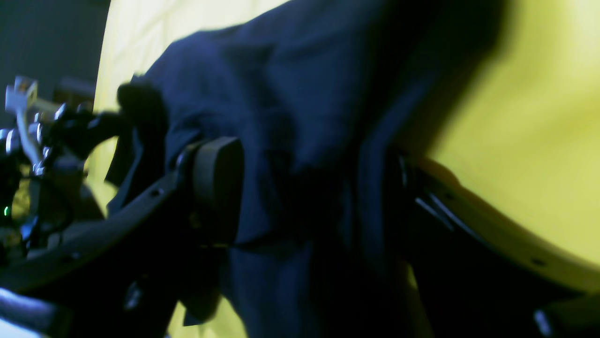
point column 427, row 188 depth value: 8 cm
